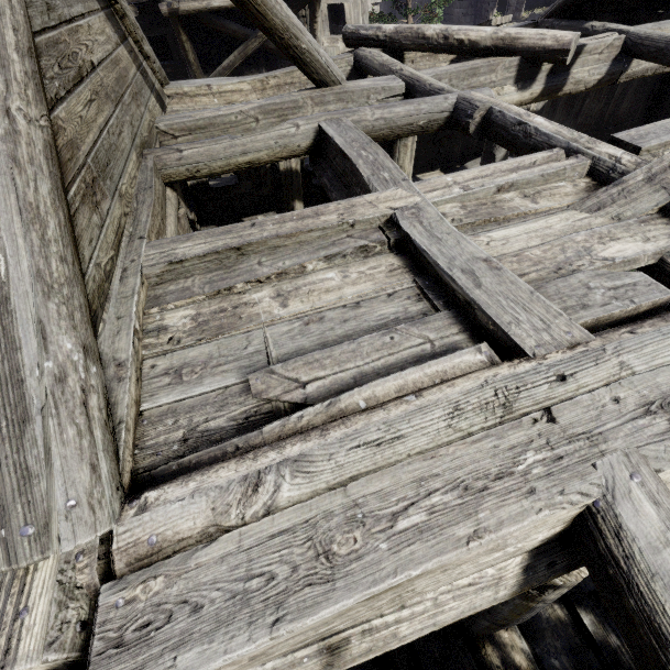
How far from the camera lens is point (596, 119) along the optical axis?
34.6 ft

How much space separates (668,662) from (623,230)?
106 inches

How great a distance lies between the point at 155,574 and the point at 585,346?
7.30 ft

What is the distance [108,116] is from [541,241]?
166 inches

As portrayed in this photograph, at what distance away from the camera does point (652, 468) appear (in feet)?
4.74

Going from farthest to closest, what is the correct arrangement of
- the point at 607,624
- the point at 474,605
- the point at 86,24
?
the point at 86,24
the point at 607,624
the point at 474,605

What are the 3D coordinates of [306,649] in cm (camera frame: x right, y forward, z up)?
(-12, 151, -132)

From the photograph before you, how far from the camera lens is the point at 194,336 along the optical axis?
2462 millimetres

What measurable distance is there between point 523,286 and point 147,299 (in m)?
2.70

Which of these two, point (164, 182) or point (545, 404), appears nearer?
point (545, 404)

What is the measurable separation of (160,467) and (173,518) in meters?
0.42

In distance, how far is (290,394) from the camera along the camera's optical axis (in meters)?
2.02

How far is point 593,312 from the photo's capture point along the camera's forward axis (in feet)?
7.10

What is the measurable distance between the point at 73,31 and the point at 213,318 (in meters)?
3.14

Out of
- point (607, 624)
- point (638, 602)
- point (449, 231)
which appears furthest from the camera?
point (607, 624)

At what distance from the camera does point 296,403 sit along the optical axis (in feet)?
6.59

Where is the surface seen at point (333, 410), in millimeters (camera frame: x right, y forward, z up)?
(-5, 1844, -394)

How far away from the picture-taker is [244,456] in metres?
1.66

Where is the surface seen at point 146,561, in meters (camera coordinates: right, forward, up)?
(-0.76, 1.45, -0.91)

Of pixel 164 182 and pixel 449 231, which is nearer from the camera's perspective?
pixel 449 231

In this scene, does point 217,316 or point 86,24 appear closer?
point 217,316

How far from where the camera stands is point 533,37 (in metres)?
5.97

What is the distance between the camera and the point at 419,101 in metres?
4.75
